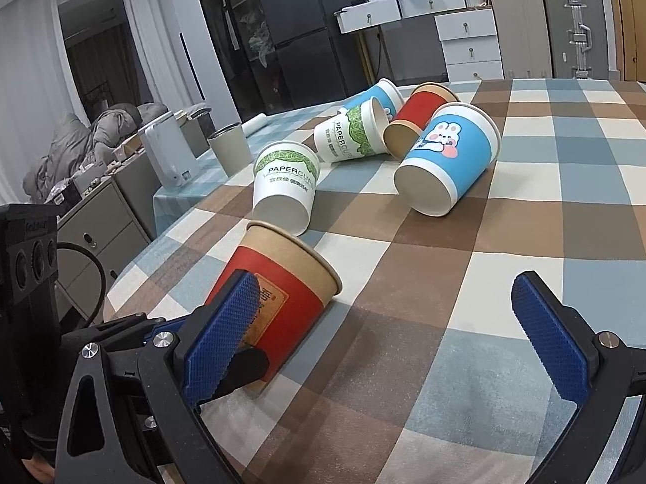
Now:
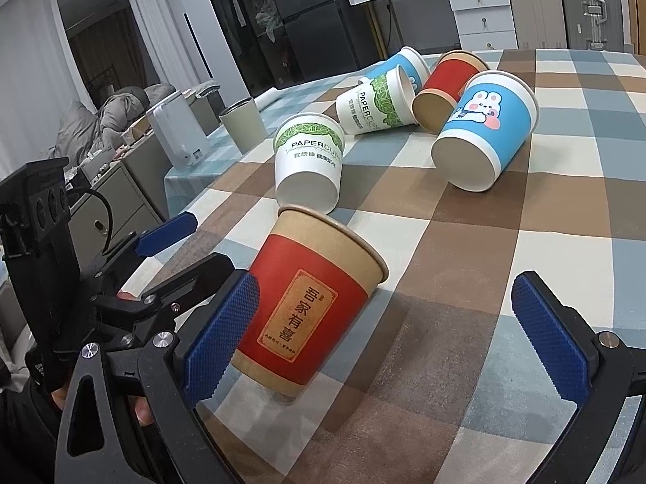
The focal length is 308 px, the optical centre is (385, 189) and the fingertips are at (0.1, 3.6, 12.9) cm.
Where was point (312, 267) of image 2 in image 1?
[273, 276]
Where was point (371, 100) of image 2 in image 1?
[346, 130]
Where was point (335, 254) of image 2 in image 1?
[294, 266]
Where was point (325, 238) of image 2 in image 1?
[285, 250]
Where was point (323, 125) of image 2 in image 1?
[299, 153]
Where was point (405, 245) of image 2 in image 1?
[366, 264]
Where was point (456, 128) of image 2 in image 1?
[415, 157]
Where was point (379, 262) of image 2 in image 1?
[334, 275]
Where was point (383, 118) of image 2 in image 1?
[356, 147]
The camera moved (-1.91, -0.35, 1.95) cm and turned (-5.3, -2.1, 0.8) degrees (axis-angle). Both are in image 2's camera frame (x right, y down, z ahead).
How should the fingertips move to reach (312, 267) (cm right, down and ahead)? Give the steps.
In image 1: (273, 276)
Lens distortion: too large to triangulate
Depth by eye: about 13.6 cm
Right of the camera: about -3.4 cm
Down from the camera: about 3.6 cm
From the fingertips = (right, down, depth) - fingertips = (-3.4, 3.6, 13.6) - (0.1, 3.6, 12.9) = (-3.5, 0.0, 0.7) cm
Between the fingers? maybe
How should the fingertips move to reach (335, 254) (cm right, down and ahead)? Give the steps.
In image 1: (294, 266)
Lens distortion: too large to triangulate
Depth by eye: about 14.2 cm
Right of the camera = (x - centre x) * depth / focal length = (335 - 385) * 14.2 / 308 = -2.3 cm
Down from the camera = (y - centre y) * depth / focal length = (254 - 189) * 14.2 / 308 = 3.0 cm
From the fingertips = (right, down, depth) - fingertips = (-2.3, 3.0, 14.2) - (0.1, 3.6, 12.9) = (-2.4, -0.6, 1.3) cm
Between the fingers? maybe
